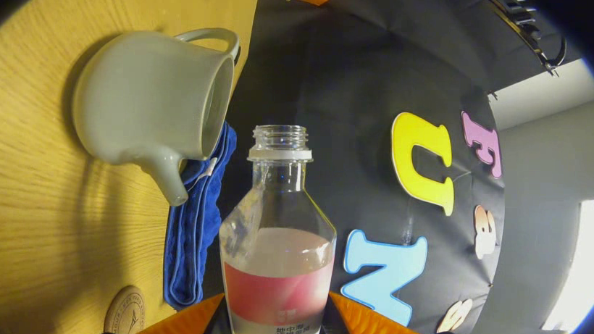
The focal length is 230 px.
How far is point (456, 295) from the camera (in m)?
0.59
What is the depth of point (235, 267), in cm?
9.9
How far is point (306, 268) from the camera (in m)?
0.09
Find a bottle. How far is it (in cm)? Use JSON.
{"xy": [275, 230], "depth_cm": 9.9}
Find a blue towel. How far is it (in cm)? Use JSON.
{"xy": [195, 219], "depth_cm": 17.3}
